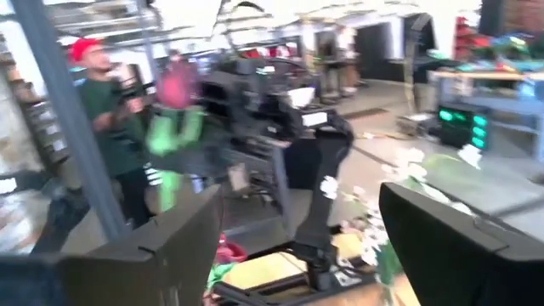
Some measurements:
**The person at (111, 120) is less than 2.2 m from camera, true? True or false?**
True.

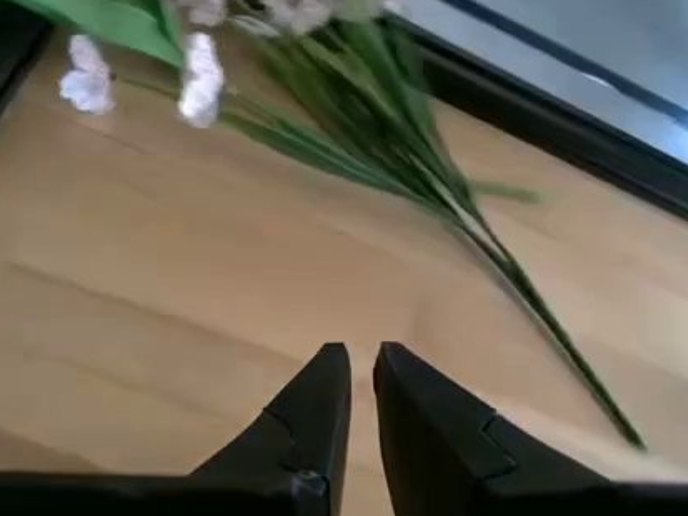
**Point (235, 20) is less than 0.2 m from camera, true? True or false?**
False.

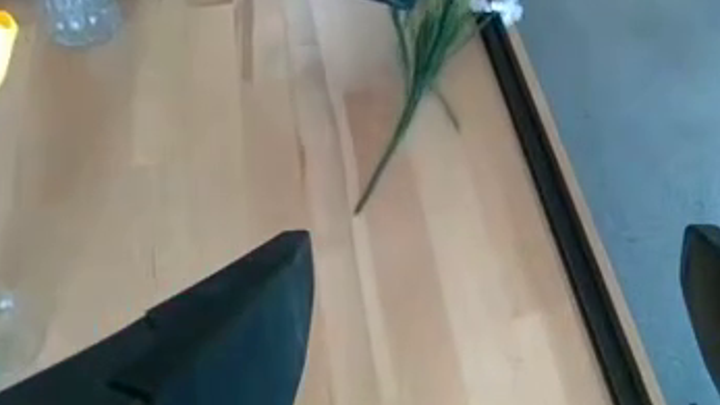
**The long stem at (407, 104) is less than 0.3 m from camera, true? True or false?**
False.

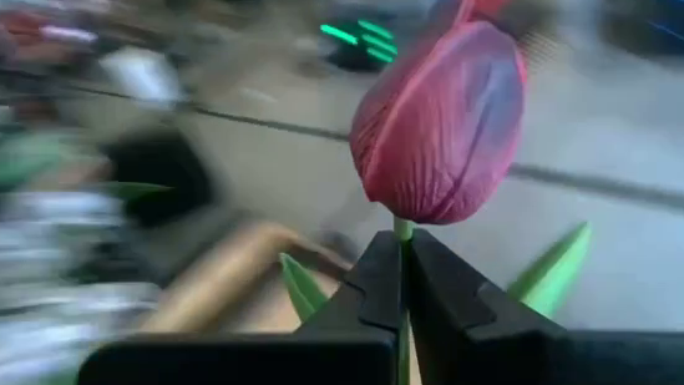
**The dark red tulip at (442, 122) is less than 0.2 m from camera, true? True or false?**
True.

